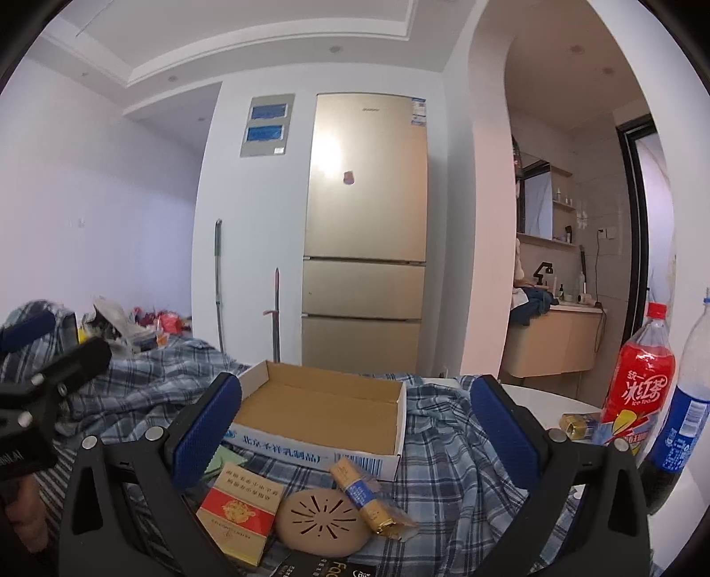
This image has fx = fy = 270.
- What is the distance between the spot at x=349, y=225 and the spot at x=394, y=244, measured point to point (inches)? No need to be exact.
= 8
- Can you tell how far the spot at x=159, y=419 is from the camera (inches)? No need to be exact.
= 11
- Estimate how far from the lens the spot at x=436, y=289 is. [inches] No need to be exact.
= 66
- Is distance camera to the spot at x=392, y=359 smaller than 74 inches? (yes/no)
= Yes
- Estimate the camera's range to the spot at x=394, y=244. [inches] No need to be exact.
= 45
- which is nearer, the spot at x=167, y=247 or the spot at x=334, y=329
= spot at x=334, y=329
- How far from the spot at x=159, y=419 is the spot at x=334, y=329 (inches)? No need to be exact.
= 36
